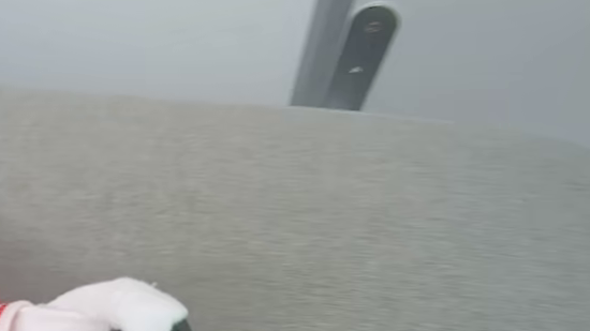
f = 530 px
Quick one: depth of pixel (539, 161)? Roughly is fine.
Pixel (539, 161) sits about 14 inches away.
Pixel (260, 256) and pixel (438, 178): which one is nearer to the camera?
Pixel (260, 256) is closer.
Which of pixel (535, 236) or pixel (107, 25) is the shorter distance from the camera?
Pixel (535, 236) is in front.
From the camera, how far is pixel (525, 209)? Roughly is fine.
That's 13 inches.
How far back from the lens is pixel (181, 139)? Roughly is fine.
The camera is 12 inches from pixel (181, 139).
